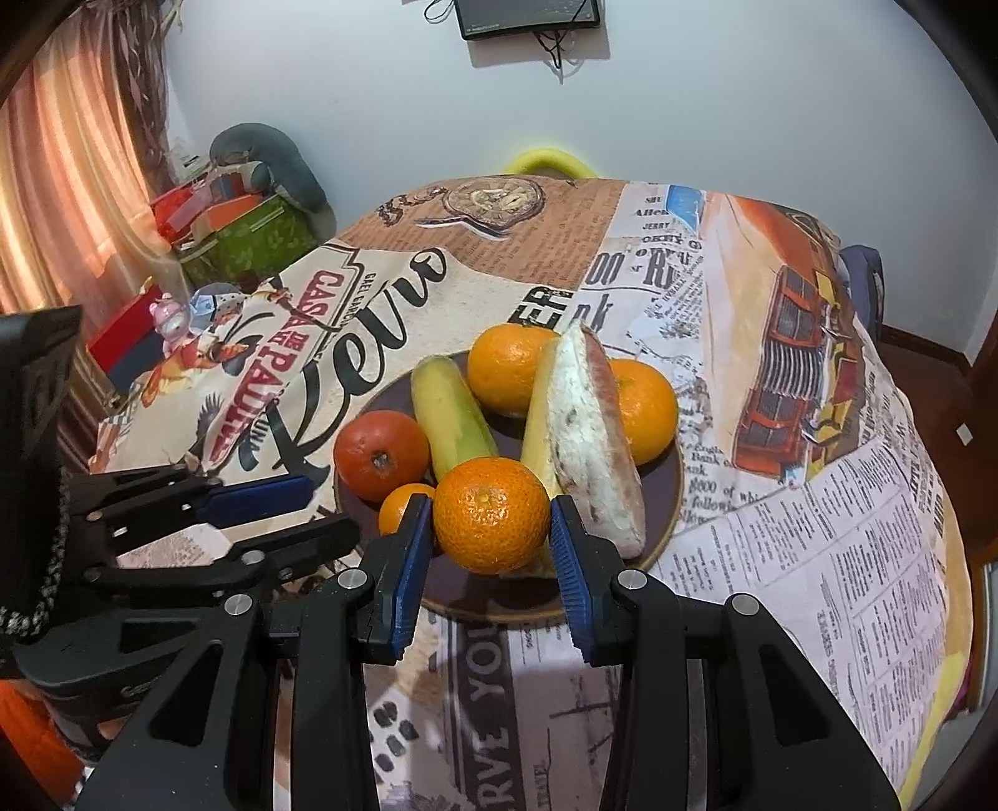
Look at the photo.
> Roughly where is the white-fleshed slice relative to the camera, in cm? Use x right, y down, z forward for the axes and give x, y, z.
(3.7, 1.9, 13.1)
